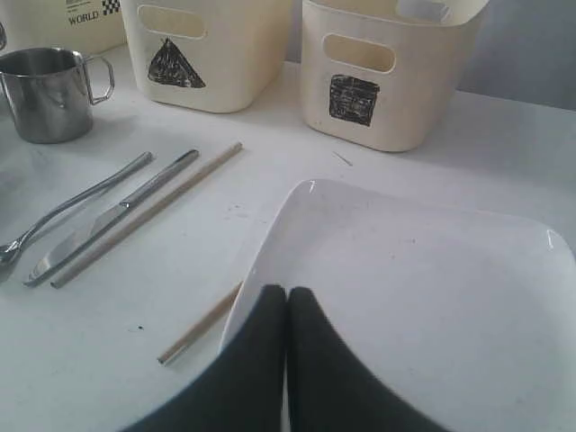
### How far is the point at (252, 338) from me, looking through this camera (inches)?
3.4 in

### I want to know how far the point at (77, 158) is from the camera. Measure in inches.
18.9 in

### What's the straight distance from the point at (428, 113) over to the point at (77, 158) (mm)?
386 mm

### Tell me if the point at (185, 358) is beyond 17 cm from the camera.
yes

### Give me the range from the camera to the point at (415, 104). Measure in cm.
47.9 cm

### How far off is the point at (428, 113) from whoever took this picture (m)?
0.494 m

